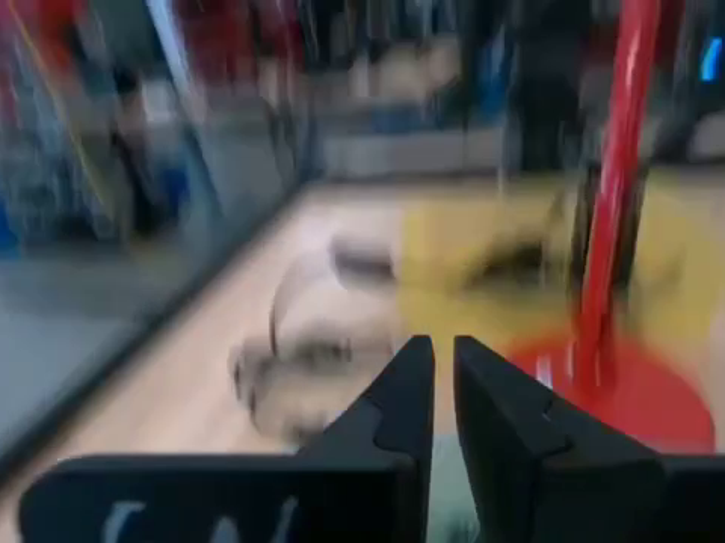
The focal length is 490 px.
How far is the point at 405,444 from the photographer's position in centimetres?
6.0

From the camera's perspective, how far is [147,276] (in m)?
2.551

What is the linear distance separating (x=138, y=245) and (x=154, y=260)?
288mm

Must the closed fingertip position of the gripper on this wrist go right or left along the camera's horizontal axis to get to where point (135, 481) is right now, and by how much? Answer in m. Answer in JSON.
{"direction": "left", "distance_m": 0.035}

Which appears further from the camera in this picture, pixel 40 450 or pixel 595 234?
pixel 40 450

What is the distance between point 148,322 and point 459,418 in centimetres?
46.2

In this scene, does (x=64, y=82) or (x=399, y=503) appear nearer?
(x=399, y=503)

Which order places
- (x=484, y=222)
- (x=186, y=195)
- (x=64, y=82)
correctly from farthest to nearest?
1. (x=186, y=195)
2. (x=64, y=82)
3. (x=484, y=222)

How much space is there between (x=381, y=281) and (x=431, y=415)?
432mm

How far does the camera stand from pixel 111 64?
255.0cm

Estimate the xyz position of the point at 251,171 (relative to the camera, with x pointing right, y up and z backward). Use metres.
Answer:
(-0.794, 0.725, -3.609)

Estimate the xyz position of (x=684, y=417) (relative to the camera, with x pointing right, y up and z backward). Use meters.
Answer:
(0.192, -0.087, -0.275)

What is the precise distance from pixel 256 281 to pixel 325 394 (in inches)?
8.13

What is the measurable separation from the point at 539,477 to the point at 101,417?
43.4 cm

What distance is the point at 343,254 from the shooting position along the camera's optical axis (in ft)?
1.854

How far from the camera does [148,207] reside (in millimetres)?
3135

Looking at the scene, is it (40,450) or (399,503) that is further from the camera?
(40,450)

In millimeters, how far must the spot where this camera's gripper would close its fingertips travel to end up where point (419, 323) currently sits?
328

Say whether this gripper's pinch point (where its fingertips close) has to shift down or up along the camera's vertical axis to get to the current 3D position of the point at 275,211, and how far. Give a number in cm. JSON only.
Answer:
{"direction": "up", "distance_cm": 10.5}

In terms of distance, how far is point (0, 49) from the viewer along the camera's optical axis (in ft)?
8.634

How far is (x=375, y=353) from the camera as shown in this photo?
0.412 m

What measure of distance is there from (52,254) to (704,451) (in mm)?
3406

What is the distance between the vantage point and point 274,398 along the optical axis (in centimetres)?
39.1

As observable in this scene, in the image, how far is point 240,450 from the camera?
35.4 cm

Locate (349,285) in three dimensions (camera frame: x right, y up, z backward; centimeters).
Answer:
(-1.2, -1.5, -51.0)

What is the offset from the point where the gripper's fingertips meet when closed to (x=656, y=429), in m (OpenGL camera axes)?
(0.153, -0.073, -0.163)

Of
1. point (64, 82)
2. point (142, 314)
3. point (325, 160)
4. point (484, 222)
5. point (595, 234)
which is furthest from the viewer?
point (64, 82)
